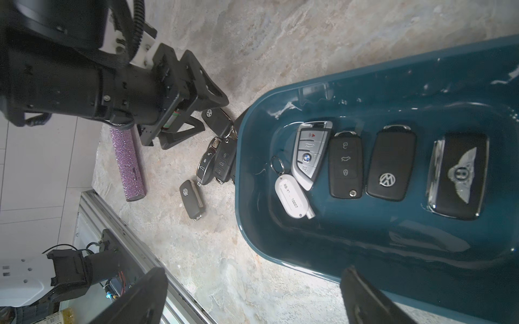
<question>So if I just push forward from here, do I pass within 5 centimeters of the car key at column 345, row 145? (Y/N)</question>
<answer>N</answer>
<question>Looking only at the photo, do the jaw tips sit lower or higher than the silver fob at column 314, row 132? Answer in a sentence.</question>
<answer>In the photo, the jaw tips appear lower than the silver fob at column 314, row 132.</answer>
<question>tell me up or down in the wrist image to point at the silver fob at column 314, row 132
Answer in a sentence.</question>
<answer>As shown by the wrist cam, the gripper reaches the silver fob in aim by moving up.</answer>
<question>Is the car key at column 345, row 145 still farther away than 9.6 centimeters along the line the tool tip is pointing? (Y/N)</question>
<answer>Y</answer>
